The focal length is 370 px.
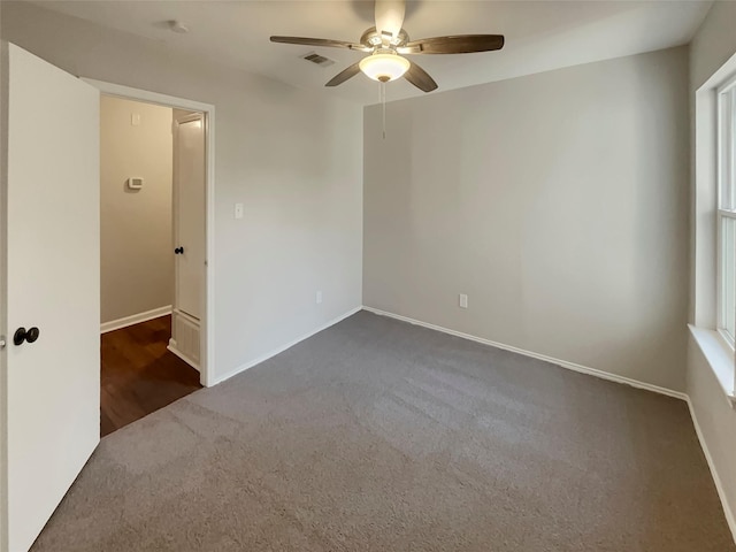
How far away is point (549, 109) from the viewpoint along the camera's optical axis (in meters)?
3.05

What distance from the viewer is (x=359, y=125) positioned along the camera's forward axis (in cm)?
424

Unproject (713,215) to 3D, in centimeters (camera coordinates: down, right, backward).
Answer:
(-37, 210, -227)

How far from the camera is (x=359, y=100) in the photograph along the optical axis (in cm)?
401

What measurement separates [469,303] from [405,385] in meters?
1.28

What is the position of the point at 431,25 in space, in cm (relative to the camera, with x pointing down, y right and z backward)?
(-146, 37, -217)

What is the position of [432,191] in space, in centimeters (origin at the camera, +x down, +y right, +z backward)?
(-87, 67, -383)

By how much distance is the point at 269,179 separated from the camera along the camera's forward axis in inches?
126

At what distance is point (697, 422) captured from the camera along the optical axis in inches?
91.0

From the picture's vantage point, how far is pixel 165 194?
444cm

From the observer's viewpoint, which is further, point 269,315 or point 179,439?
point 269,315

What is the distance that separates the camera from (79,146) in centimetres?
179

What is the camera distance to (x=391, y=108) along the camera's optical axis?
4.02 meters

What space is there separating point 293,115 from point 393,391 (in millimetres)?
2527

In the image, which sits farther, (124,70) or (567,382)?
(567,382)

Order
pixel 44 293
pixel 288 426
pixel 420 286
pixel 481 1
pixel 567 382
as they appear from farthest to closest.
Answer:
pixel 420 286 > pixel 567 382 > pixel 288 426 > pixel 481 1 > pixel 44 293

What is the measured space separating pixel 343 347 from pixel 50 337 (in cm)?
229

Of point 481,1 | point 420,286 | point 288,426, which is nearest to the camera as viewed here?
point 481,1

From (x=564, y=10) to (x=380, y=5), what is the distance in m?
1.04

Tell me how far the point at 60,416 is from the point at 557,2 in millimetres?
3197

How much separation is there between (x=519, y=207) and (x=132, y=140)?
405 cm

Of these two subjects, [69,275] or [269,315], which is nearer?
[69,275]

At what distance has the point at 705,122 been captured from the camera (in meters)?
2.24
